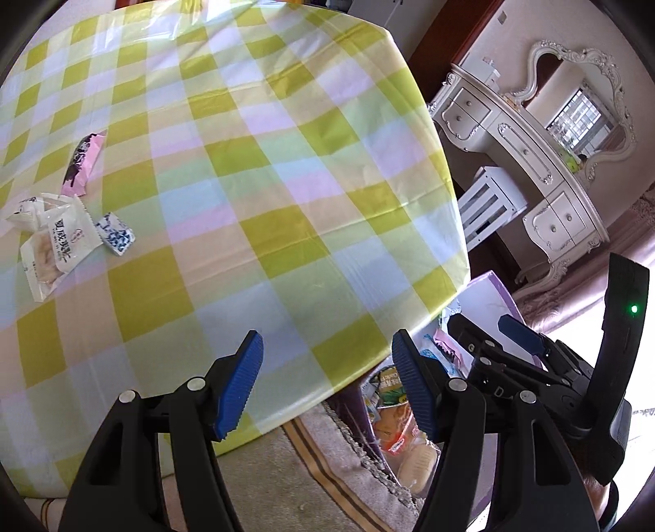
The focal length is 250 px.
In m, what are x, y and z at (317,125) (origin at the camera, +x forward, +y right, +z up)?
(0.268, -0.013, 0.178)

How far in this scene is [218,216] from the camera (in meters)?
0.185

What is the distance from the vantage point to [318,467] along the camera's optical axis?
119 mm

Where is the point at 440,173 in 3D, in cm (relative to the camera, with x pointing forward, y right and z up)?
(24.6, 12.4, 11.0)

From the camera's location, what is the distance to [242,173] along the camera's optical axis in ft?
0.701

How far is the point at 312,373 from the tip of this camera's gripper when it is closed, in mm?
42

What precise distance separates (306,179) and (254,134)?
86mm

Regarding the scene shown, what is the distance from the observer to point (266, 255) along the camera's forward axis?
7.26 inches

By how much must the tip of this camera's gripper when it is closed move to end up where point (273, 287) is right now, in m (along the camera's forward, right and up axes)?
(0.044, -0.039, 0.024)

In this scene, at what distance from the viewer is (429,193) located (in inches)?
10.08

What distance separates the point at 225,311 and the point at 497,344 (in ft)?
0.578

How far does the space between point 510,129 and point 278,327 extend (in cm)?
134.3

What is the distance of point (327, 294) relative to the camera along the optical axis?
188 millimetres

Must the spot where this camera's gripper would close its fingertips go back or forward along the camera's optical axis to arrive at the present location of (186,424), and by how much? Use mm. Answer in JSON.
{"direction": "back", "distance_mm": 77}

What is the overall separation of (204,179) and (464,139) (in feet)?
4.296

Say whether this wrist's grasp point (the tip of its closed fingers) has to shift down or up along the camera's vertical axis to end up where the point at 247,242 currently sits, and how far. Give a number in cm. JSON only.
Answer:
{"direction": "up", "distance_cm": 5.8}

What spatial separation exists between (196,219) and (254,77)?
251 mm

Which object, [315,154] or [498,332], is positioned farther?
[498,332]

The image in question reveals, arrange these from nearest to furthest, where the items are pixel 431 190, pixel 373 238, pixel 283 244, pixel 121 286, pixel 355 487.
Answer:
pixel 355 487
pixel 121 286
pixel 283 244
pixel 373 238
pixel 431 190

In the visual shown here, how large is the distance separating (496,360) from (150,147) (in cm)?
34.5

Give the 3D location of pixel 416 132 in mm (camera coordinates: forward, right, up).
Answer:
(240, 99, 158)

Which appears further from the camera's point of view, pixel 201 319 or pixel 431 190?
pixel 431 190

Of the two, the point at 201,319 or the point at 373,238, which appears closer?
the point at 201,319

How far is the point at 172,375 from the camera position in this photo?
0.403 ft

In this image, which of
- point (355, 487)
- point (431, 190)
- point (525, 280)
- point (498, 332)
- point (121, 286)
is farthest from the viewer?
point (525, 280)

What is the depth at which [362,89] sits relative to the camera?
0.246 m

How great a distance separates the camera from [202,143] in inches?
8.48
